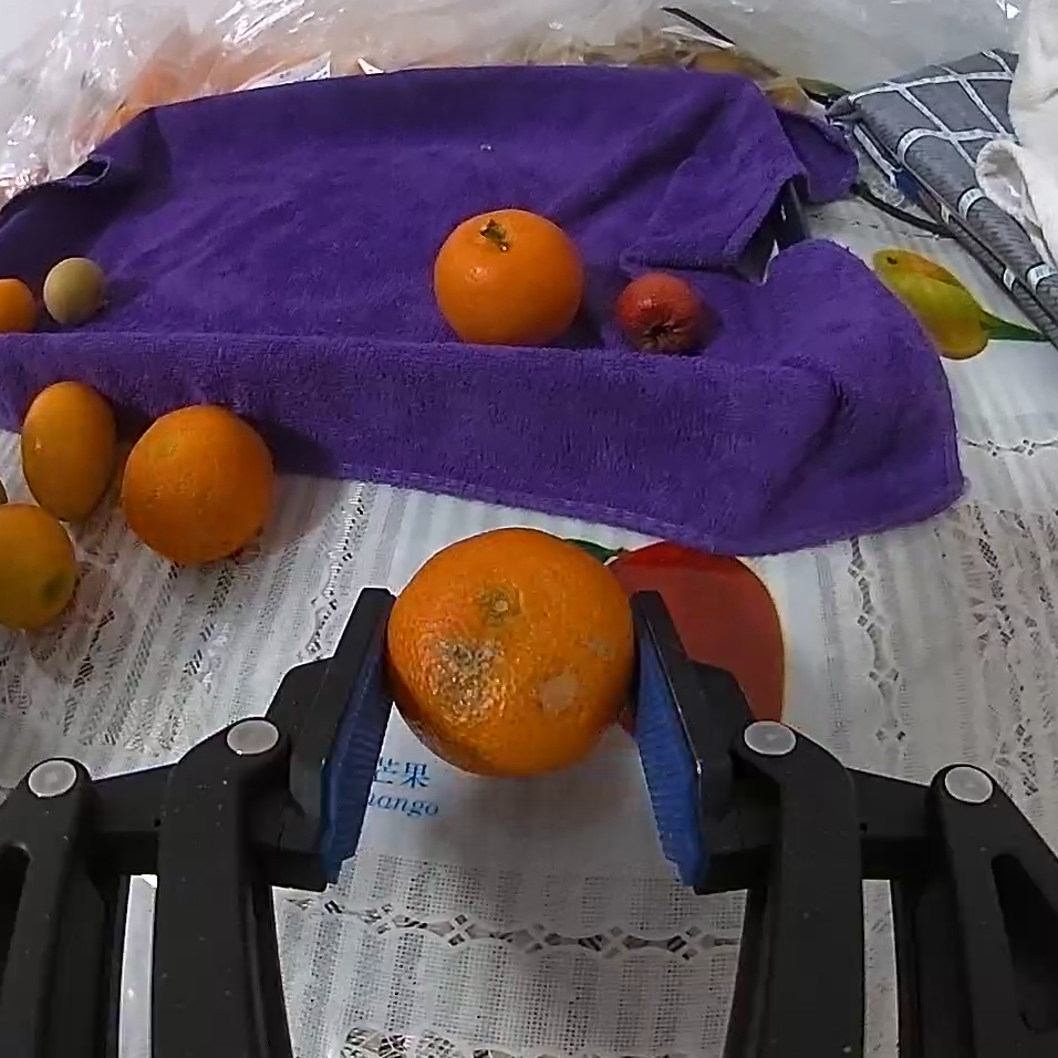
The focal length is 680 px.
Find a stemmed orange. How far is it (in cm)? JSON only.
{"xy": [509, 278], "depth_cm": 17.4}
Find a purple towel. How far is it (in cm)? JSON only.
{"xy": [387, 303], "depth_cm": 21.7}
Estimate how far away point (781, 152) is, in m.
0.211
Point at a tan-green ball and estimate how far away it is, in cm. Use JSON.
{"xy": [74, 289], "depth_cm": 22.3}
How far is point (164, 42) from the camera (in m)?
0.335
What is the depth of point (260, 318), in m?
0.219
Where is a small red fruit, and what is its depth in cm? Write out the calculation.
Location: (661, 311)
Edge pixels: (616, 299), (704, 326)
Size in the image = √((704 − 616)² + (326 − 299)²) = 92 px
Real size ≈ 2.5 cm
Depth = focal length × real size ÷ size in the image = 680 × 2.5 ÷ 92 = 18.5 cm
